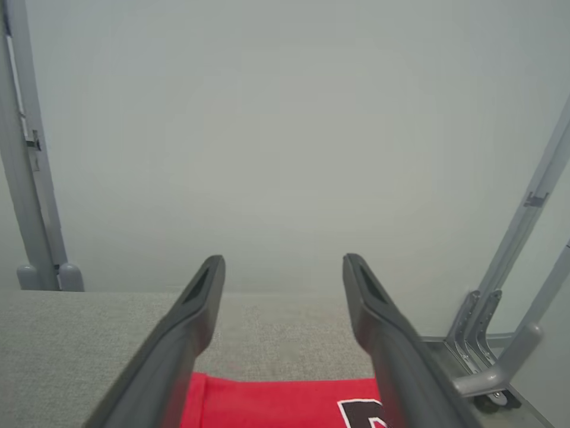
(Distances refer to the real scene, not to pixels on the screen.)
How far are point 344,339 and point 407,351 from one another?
0.284 meters

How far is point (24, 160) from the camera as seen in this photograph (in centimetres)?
50.5

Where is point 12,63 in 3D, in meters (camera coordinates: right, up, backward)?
(-0.429, 0.238, -0.455)

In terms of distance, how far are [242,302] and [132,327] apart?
0.420ft

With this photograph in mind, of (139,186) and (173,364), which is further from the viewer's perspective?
(139,186)

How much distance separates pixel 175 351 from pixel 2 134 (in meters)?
0.633

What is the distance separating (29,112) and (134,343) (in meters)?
0.461

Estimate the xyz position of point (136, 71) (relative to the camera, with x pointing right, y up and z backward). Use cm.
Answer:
(-23.9, 23.0, -48.2)

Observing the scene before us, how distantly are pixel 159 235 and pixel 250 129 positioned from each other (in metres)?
0.278

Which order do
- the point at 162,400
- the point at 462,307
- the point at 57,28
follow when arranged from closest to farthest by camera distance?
1. the point at 162,400
2. the point at 57,28
3. the point at 462,307

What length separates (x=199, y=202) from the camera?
0.574m

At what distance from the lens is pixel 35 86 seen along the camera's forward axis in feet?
1.542

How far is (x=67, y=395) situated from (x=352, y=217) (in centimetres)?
53.5

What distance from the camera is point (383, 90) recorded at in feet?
1.768

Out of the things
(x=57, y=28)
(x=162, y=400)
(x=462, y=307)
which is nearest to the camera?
(x=162, y=400)

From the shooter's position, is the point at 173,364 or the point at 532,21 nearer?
the point at 173,364

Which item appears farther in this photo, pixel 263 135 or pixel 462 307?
pixel 462 307

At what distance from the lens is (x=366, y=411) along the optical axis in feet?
0.663

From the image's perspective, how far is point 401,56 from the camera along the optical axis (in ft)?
1.712

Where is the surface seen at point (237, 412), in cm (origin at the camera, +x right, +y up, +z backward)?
(-3.1, -12.9, -18.0)

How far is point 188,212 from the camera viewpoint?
1.898ft

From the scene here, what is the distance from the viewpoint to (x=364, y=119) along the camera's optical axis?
553mm

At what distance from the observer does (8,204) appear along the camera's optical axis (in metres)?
0.518
